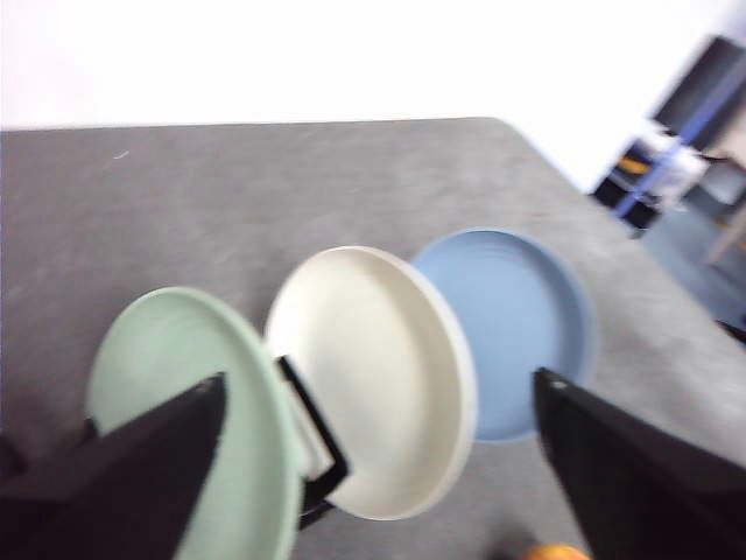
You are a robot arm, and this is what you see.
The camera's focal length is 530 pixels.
The approach depth from the fingertips to the green plate located at column 157, row 350 is about 210 mm.
Compared with the jaws, the green plate located at column 157, row 350 is off to the left.
